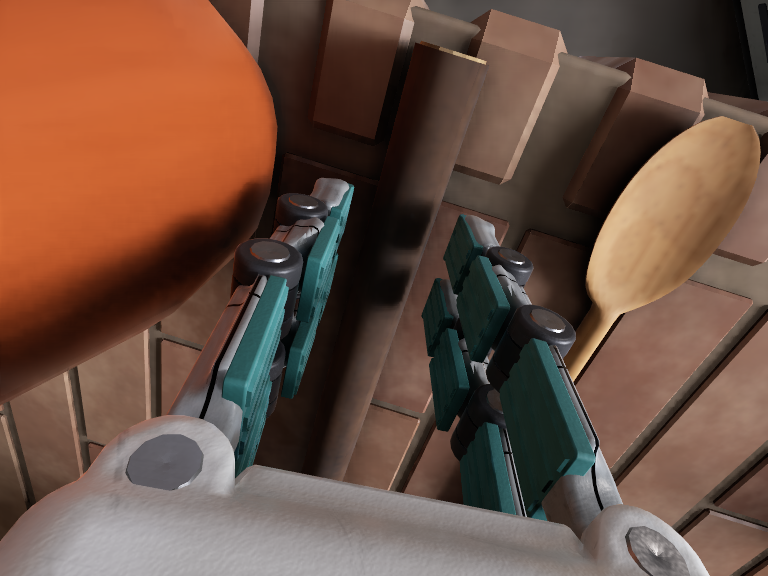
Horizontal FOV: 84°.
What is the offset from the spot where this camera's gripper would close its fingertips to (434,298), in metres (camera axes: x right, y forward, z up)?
(0.017, 0.014, -0.007)

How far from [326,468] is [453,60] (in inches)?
8.39

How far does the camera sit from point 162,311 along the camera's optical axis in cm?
11.9

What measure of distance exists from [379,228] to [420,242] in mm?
18

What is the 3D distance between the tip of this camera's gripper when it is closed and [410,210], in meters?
0.031

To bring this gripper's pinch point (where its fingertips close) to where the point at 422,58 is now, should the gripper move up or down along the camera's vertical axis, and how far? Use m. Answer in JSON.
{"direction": "up", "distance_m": 0.073}

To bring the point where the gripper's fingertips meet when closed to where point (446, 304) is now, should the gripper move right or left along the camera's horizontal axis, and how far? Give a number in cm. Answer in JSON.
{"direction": "right", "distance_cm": 2.1}

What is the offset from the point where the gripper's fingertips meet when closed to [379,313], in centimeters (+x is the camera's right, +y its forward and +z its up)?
(-0.4, 3.8, -1.4)

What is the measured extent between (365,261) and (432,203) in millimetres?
38

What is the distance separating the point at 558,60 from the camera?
0.157 metres

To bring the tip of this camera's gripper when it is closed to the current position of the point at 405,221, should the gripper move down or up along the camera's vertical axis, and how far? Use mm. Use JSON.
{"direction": "up", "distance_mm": 23}

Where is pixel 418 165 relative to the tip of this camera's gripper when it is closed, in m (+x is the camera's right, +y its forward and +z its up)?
(0.010, 0.004, 0.041)

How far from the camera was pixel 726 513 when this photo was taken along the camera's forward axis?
0.254 metres

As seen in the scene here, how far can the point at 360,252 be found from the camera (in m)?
0.185

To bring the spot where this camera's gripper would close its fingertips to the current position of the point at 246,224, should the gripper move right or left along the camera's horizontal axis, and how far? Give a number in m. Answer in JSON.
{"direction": "left", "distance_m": 0.048}

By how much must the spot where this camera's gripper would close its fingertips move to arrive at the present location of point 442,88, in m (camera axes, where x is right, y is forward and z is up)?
(0.017, -0.009, 0.063)

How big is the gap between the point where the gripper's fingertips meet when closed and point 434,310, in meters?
0.024

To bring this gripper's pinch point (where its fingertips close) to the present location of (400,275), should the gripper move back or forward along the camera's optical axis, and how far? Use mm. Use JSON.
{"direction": "forward", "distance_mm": 29}

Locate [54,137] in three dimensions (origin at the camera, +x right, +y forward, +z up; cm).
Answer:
(-5.6, 7.3, 2.6)

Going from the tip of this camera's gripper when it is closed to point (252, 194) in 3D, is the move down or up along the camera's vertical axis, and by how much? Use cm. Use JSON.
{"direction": "up", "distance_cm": 2.7}
